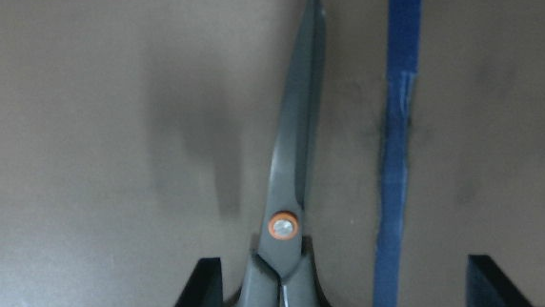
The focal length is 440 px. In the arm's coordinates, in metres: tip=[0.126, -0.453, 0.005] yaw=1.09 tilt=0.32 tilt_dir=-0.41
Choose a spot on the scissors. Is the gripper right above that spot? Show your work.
Scissors: at (282, 303)
Spot straight below the gripper: (338, 243)
Offset right in the picture: about -0.022 m
Offset up in the picture: about -0.024 m
Picture right, in the arm's axes = (cos(yaw), sin(yaw)) = (cos(1.09), sin(1.09)) = (0.462, 0.887)
Picture up, in the arm's axes = (-sin(yaw), cos(yaw)) = (-0.887, 0.462)
Move = offset right * picture right + offset up * picture up = -0.022 * (0.462, 0.887) + (-0.024) * (-0.887, 0.462) = (0.011, -0.031) m
New position = tip + move = (0.126, -0.453) + (0.011, -0.031) = (0.137, -0.484) m
Distance to move = sqrt(0.011^2 + (-0.031)^2) = 0.033 m
Lined up (within 0.02 m)? 0.033 >= 0.02, so no
